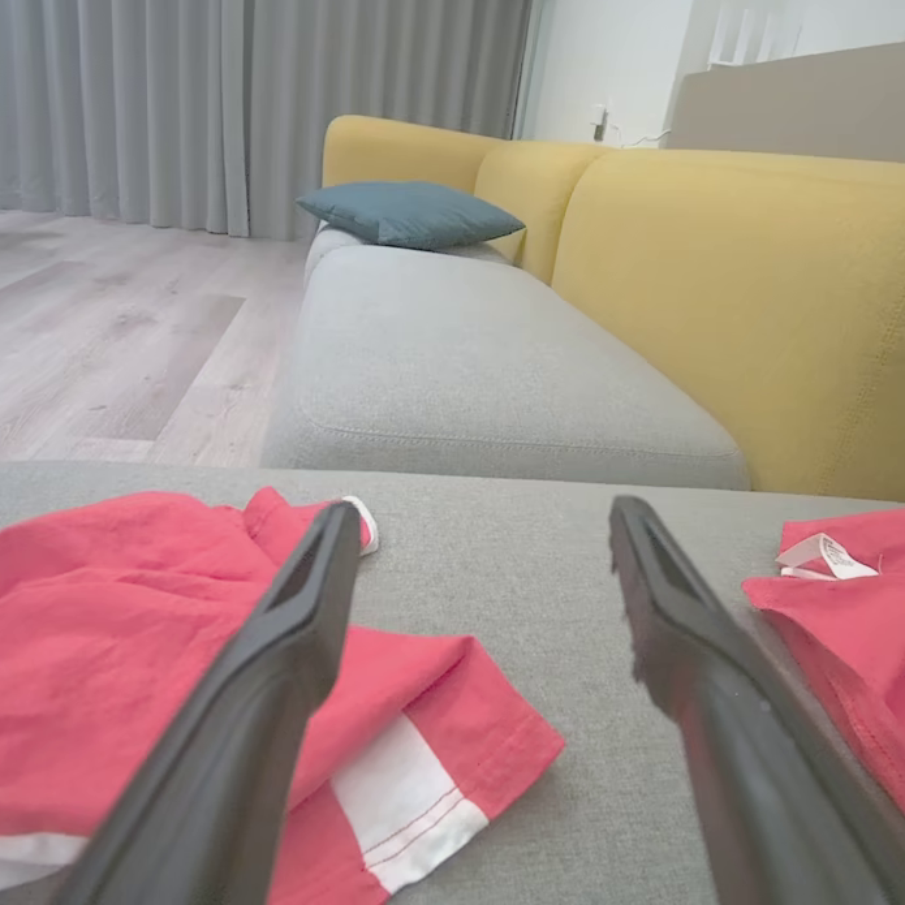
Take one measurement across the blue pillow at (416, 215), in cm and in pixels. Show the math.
True span ≈ 54.8 cm
Edges: (315, 215), (511, 215)
Span in pixels = 511 − 315 = 196 px
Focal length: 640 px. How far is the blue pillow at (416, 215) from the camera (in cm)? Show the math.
Distance = focal length × true span / span in pixels = 640 × 54.8 / 196 = 178.9 cm
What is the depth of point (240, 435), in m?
1.322
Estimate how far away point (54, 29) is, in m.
2.913
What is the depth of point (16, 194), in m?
3.180
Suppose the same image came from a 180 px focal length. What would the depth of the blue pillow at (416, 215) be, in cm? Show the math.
Distance = focal length × true span / span in pixels = 180 × 54.8 / 196 = 50.3 cm
